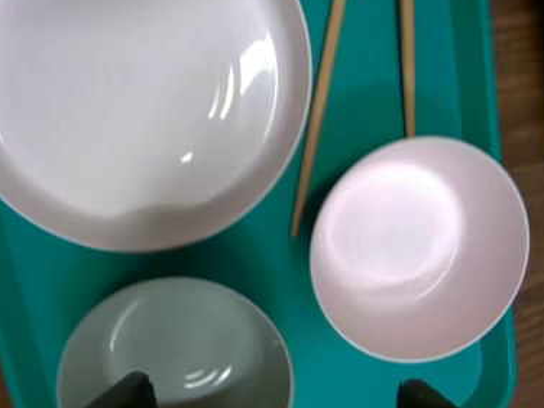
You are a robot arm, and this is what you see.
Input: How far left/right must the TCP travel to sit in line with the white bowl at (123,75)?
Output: 8.3 cm left
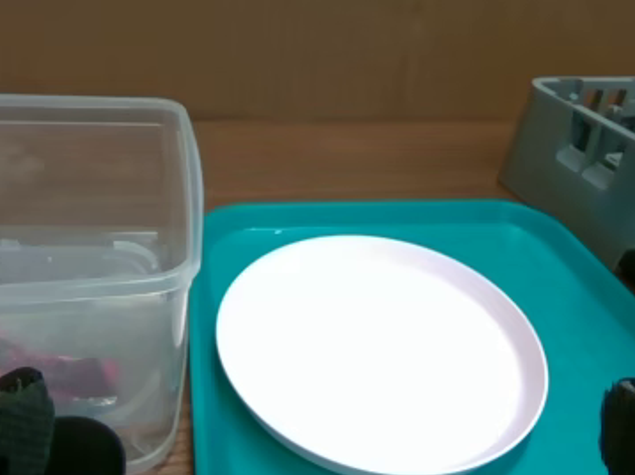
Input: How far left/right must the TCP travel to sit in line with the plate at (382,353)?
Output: 3.1 cm right
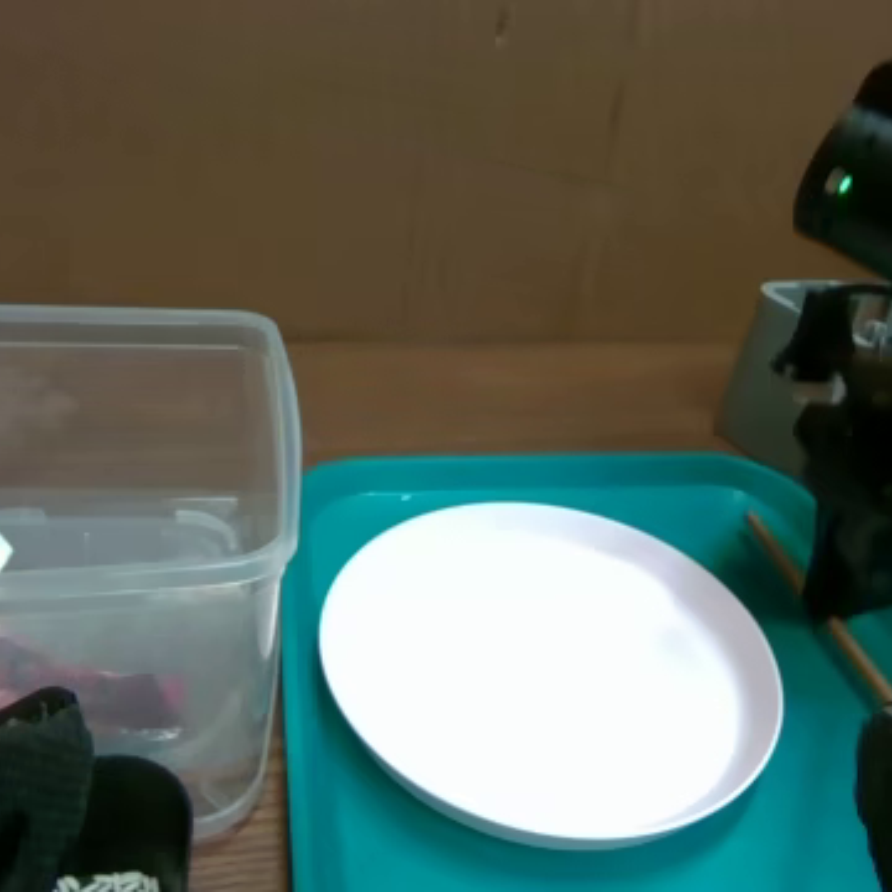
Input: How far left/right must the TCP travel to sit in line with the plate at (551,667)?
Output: 3.1 cm right
